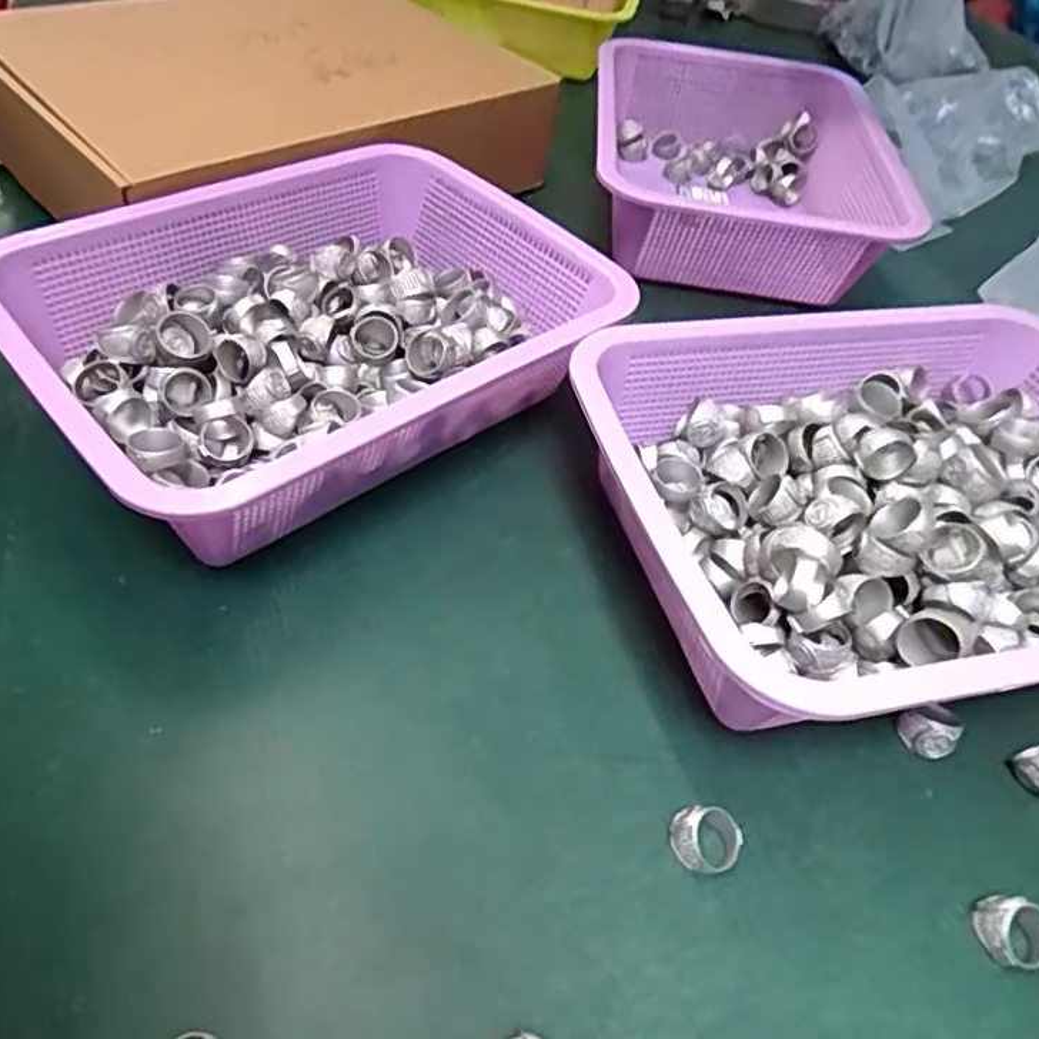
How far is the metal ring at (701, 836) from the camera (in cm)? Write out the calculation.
Edge pixels: (668, 841), (744, 841)
Real size ≈ 3.0 cm
Size in the image = 744 - 668 = 76 px
Focal length ≈ 800 px
Depth = focal length * real size / size in the image = 800 * 3.0 / 76 = 31.6 cm
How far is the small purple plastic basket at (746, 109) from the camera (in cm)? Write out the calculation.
Edge pixels: (596, 175), (910, 175)
Real size ≈ 25.4 cm
Size in the image = 910 - 596 = 314 px
Depth = focal length * real size / size in the image = 800 * 25.4 / 314 = 64.7 cm
